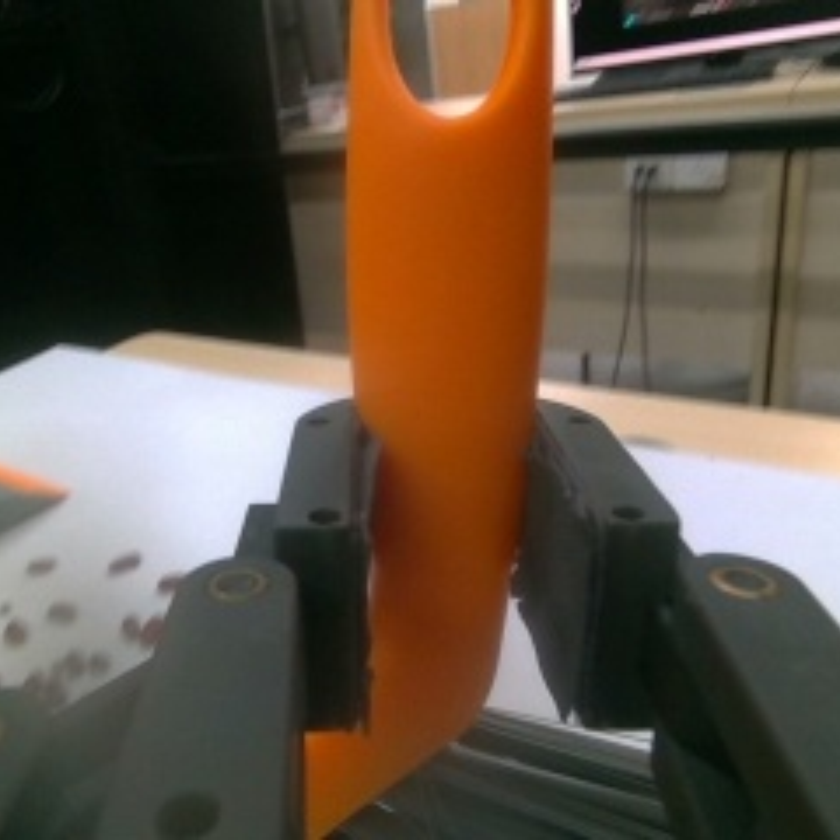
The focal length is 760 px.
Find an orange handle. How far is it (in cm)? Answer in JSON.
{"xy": [449, 176], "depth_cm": 7.9}
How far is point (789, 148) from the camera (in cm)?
98.5
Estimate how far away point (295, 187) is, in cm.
162.3
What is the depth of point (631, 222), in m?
1.411
